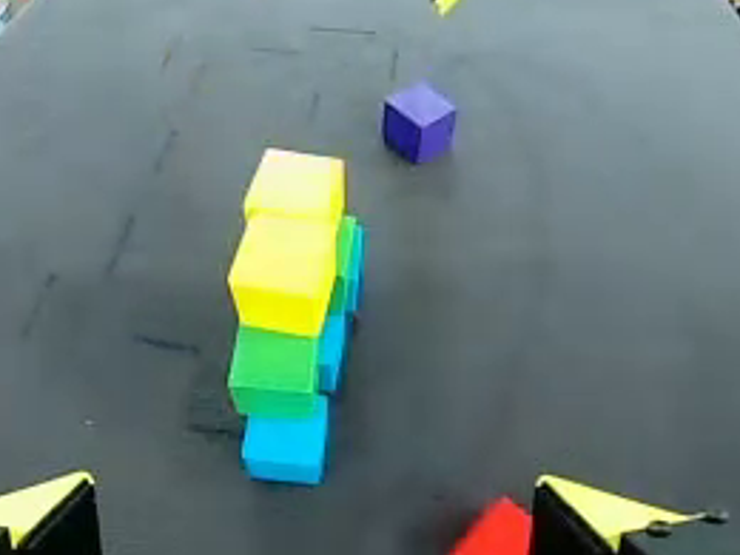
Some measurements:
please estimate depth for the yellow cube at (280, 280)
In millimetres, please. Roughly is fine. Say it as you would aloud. one hundred ninety-six millimetres
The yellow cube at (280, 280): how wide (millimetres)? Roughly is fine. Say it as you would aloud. thirty-four millimetres
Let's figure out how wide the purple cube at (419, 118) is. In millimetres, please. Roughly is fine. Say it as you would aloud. forty-one millimetres
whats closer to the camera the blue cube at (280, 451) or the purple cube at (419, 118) the blue cube
